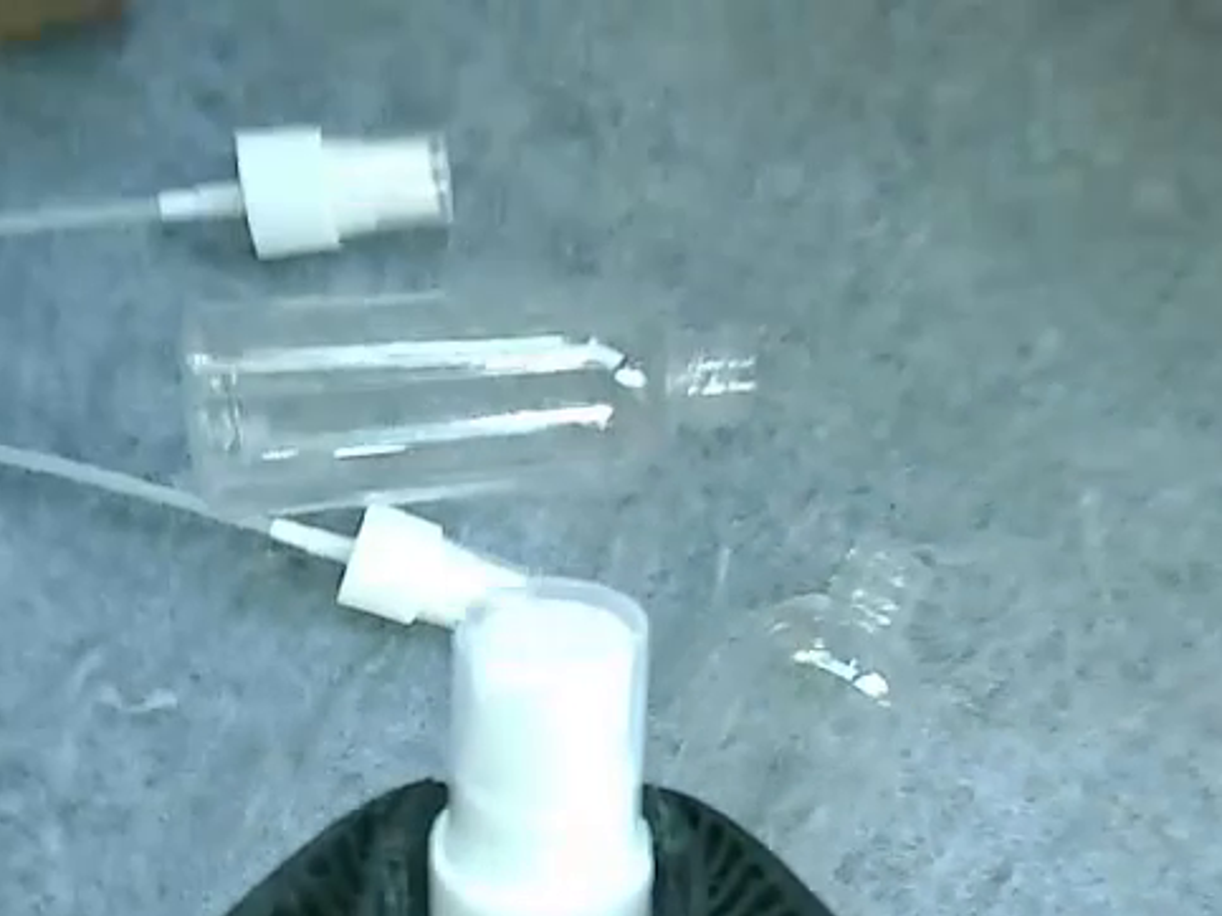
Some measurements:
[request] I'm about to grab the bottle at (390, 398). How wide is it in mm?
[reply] 42
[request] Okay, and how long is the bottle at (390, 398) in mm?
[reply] 126
